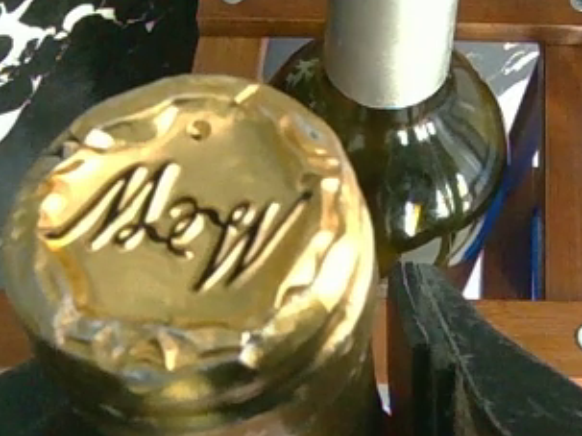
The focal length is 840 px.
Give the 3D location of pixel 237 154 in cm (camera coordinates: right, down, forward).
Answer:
(-0.5, -0.6, 7.2)

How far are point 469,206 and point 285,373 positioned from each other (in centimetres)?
15.5

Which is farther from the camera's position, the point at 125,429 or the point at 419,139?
the point at 419,139

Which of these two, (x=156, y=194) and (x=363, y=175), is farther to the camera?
(x=363, y=175)

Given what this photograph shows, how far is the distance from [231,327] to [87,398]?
0.045ft

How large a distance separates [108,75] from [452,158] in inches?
4.45

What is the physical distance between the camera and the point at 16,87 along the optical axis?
0.23 metres

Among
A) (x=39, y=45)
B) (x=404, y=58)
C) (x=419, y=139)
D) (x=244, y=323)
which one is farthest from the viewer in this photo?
(x=39, y=45)

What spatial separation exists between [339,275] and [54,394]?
0.116 feet

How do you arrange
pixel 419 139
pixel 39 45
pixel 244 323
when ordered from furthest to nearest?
pixel 39 45, pixel 419 139, pixel 244 323

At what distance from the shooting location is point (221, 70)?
23.5 cm

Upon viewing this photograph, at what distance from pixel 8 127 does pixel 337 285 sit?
0.20 metres

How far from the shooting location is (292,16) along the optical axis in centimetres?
23.9

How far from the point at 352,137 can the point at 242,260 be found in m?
0.13

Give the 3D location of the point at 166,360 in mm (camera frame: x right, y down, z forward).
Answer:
(-9, 11, 65)

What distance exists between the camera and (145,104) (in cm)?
7.5

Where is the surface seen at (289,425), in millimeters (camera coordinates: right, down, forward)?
(0, 19, 77)

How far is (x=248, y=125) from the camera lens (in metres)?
0.07

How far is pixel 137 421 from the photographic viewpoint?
6.9 centimetres

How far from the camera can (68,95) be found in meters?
0.25

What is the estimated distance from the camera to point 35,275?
0.07 m

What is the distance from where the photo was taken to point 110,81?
261 millimetres

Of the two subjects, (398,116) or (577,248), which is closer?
(398,116)
